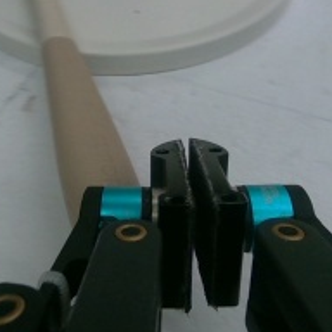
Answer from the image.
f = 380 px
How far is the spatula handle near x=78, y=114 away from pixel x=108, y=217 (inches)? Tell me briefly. Straight-line distance, the spatula handle near x=78, y=114 to pixel x=108, y=217: 3 in.
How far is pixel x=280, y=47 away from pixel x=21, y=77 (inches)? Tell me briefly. Straight-line distance, pixel x=280, y=47 to pixel x=21, y=77: 5 in.
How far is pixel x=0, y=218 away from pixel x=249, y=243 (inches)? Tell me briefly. Straight-line distance, pixel x=0, y=218 to pixel x=249, y=243: 4 in.
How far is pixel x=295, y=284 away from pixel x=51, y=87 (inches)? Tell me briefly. Straight-line distance, pixel x=295, y=284 to pixel x=51, y=87: 5 in.
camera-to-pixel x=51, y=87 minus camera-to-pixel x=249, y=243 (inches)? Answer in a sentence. Seen from the camera, pixel x=51, y=87 lies further off than pixel x=249, y=243 by about 3 in.
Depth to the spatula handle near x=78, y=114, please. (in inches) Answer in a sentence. The photo places the spatula handle near x=78, y=114 at a depth of 5 in.
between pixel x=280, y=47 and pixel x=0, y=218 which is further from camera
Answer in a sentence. As for pixel x=280, y=47 and pixel x=0, y=218, the farther away is pixel x=280, y=47.
